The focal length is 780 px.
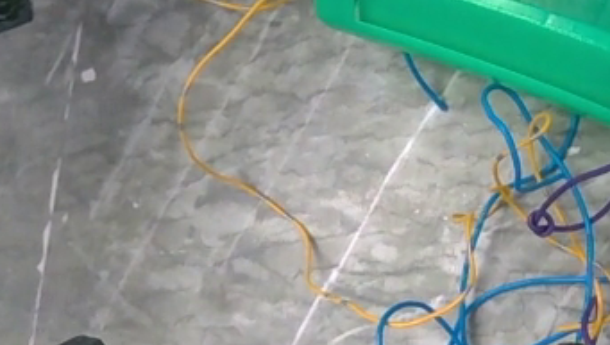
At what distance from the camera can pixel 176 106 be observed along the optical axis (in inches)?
12.62

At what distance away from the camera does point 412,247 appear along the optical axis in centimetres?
27.3

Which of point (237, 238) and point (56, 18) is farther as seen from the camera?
point (56, 18)

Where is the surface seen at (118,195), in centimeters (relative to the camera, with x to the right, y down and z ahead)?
(-7.7, 1.0, 32.8)

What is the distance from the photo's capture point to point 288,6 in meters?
0.304

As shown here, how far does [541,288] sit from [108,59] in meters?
0.201

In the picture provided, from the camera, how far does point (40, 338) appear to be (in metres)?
0.338

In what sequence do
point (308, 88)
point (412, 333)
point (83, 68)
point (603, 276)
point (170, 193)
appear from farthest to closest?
point (83, 68), point (170, 193), point (308, 88), point (412, 333), point (603, 276)

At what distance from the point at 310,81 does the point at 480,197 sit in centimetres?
7.9

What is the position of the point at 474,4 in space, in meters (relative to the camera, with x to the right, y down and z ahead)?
(0.049, -0.048, 0.226)

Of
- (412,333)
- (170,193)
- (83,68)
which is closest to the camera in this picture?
(412,333)

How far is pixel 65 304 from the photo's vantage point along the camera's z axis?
0.334 metres

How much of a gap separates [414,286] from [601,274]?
0.064 m

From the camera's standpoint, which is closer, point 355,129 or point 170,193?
point 355,129

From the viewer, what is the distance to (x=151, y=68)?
328 mm

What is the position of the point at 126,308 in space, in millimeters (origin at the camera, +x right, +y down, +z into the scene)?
(-73, 56, 321)

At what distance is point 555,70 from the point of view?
222 mm

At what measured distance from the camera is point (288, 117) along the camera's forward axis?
11.76 inches

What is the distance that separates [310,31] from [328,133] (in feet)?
0.130

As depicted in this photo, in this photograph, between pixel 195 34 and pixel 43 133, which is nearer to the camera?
pixel 195 34

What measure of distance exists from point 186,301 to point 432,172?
11.1 centimetres

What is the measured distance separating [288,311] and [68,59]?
0.488 ft

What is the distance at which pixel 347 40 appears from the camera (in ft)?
0.958
